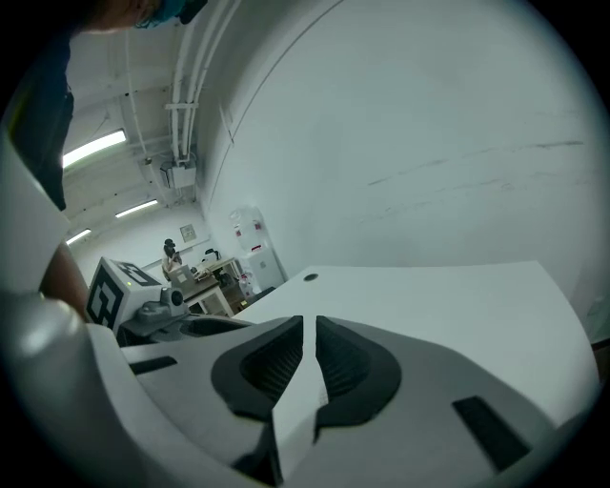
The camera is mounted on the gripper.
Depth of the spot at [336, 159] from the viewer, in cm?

66.2

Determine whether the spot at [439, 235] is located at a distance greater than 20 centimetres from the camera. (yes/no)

yes

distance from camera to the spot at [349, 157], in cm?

61.6

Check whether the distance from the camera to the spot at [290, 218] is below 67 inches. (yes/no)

yes

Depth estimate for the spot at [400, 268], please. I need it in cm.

44.1

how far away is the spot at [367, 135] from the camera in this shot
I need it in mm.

515

